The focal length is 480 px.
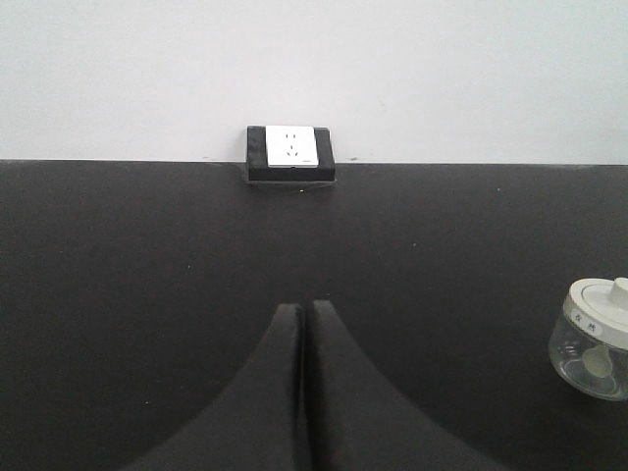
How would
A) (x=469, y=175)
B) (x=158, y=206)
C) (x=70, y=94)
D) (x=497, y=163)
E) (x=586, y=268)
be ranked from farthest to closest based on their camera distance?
(x=497, y=163) → (x=469, y=175) → (x=70, y=94) → (x=158, y=206) → (x=586, y=268)

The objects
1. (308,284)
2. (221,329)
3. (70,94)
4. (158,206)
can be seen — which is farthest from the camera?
(70,94)

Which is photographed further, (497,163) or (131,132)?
(497,163)

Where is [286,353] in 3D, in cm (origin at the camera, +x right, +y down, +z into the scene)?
(-0.3, 2.6, 9.0)

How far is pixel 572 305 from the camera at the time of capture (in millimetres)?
411

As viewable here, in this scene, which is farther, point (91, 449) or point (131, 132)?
point (131, 132)

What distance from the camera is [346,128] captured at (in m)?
0.89

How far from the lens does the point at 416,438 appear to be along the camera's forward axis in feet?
0.21

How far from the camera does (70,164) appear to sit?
817mm

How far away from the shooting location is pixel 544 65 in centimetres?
89.0

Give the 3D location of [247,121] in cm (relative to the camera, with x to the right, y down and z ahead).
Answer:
(-10.0, -16.3, 85.0)

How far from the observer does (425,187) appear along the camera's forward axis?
831 mm

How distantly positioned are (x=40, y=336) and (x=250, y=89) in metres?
0.52

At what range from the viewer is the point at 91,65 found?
2.514 feet

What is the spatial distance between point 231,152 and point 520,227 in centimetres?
49.5

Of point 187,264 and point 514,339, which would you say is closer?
point 514,339

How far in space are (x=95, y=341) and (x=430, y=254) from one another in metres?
0.41

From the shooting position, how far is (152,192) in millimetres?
739

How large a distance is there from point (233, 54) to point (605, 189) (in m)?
0.70

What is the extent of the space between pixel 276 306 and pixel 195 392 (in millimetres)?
134

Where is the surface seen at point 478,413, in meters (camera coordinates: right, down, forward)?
(0.144, 0.166, 0.404)

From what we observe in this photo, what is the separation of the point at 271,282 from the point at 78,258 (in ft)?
0.75

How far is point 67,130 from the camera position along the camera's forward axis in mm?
809
